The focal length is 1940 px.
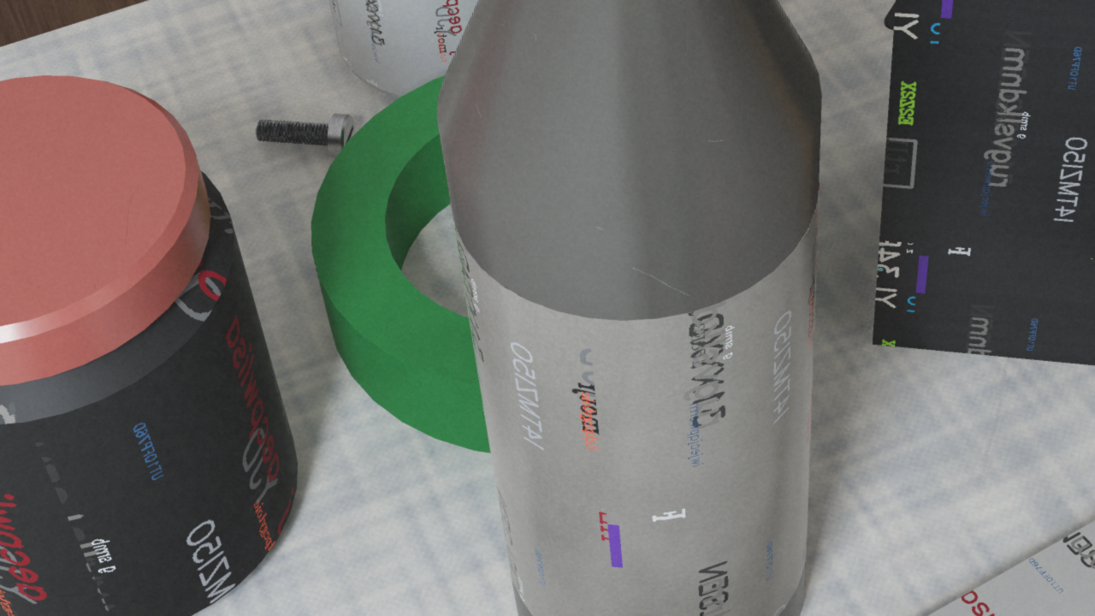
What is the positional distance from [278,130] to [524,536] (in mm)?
177

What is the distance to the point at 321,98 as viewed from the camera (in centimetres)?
52.3

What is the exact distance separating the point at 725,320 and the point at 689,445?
0.096 feet

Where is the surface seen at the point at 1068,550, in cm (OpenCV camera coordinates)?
(10.4, 4.9, 38.9)

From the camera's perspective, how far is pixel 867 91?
508 millimetres

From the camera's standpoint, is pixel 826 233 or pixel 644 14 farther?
pixel 826 233

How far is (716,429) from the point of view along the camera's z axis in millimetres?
327

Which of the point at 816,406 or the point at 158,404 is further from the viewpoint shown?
the point at 816,406

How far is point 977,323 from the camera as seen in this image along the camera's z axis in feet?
1.431

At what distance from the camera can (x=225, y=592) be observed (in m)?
0.409

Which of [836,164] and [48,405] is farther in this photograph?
[836,164]

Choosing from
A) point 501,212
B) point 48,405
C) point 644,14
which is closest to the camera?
point 644,14

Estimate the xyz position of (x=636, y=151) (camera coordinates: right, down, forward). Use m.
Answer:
(0.013, -0.023, 0.284)

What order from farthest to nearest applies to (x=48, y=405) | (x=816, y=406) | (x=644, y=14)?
(x=816, y=406)
(x=48, y=405)
(x=644, y=14)

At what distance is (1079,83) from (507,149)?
0.468ft

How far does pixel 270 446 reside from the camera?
15.95 inches

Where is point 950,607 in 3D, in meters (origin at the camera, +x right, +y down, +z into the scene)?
(0.079, 0.059, 0.382)

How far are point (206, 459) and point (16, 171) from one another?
0.067 metres

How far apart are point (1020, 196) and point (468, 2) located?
0.505 feet

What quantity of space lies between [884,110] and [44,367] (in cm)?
24.4

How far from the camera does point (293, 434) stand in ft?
1.459

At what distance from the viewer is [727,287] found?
303mm

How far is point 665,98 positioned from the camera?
11.08 inches
